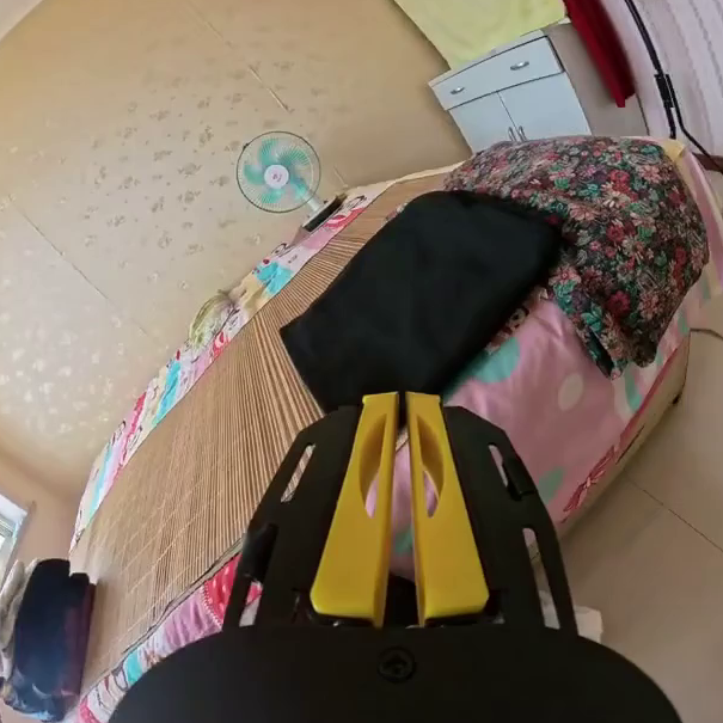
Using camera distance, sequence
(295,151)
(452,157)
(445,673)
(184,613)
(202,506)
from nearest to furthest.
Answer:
(445,673)
(184,613)
(202,506)
(295,151)
(452,157)

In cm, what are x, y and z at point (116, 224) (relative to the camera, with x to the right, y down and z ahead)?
(-116.4, -67.7, 132.2)

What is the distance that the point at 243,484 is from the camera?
1.382ft

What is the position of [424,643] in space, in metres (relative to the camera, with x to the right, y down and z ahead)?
(0.009, 0.045, 0.041)

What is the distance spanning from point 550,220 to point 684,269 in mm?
177

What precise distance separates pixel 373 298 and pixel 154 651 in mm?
556

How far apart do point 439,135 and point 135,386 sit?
212.5cm

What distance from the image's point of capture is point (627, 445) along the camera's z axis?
0.424 meters

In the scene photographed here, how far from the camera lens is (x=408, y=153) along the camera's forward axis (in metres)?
1.647

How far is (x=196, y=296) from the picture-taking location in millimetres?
1581

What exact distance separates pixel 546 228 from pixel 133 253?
1.737 metres

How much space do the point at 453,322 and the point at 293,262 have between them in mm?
974

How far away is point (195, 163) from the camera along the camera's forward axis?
1.356 m

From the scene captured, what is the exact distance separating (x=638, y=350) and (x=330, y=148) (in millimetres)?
1689

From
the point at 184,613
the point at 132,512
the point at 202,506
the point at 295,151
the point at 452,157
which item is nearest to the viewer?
the point at 184,613

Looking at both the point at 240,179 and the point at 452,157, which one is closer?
the point at 240,179

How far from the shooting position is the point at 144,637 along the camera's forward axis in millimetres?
329

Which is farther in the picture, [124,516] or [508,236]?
[124,516]

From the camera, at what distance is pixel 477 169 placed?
54.8 cm

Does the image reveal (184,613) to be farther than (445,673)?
Yes

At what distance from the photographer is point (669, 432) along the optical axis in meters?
0.552

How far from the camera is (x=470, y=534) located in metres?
0.065

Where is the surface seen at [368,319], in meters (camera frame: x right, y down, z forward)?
(0.008, -0.050, 0.399)
